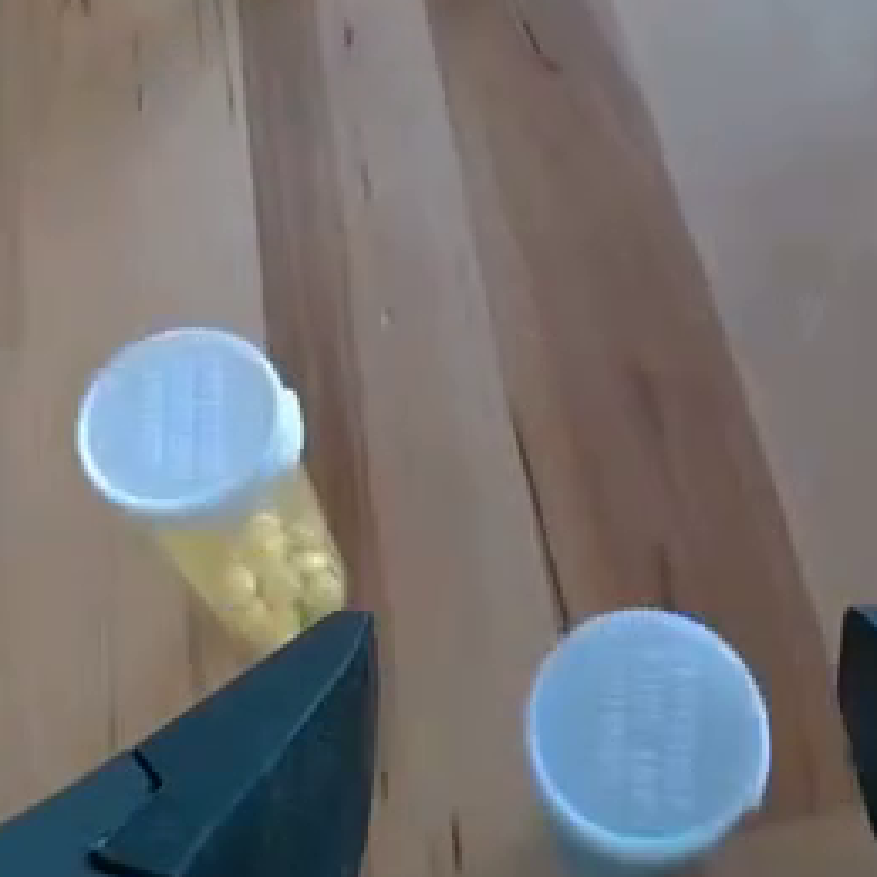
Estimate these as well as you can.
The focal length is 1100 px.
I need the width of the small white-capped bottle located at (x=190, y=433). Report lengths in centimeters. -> 2.3
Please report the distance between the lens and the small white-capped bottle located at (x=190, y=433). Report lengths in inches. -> 5.3
